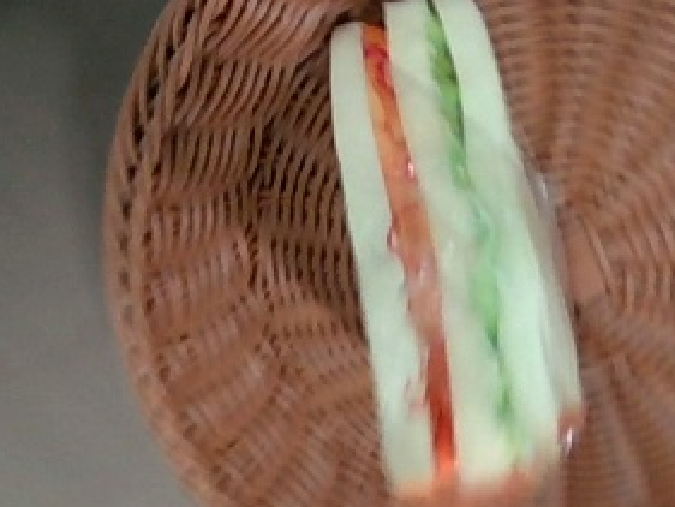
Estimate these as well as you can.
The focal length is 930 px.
The estimated depth of the point at (x=154, y=56) from the camera is 287 mm.
The depth of the point at (x=484, y=87) is 264 mm.
The range from the camera to the point at (x=546, y=308) is 249 mm.
From where the picture was taken, the point at (x=539, y=414) is about 243 mm away.
The range from the camera to the point at (x=572, y=94) is 314 mm.
The point at (x=30, y=503) lies at roughly 408 mm from the camera.
The point at (x=106, y=56) appears at a camera distance of 343 mm.
